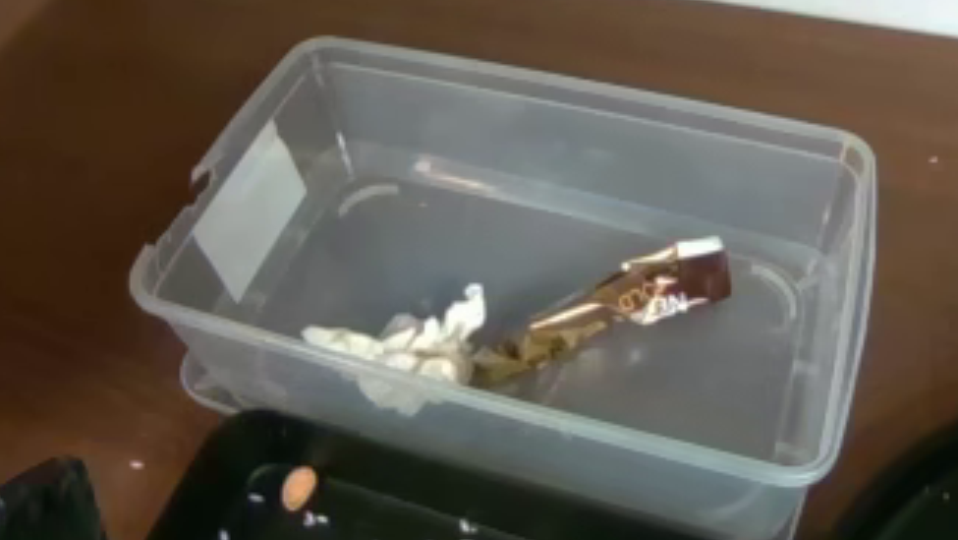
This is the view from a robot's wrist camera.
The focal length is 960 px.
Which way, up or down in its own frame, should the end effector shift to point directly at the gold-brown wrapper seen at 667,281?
down
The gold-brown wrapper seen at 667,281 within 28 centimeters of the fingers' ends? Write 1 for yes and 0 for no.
0
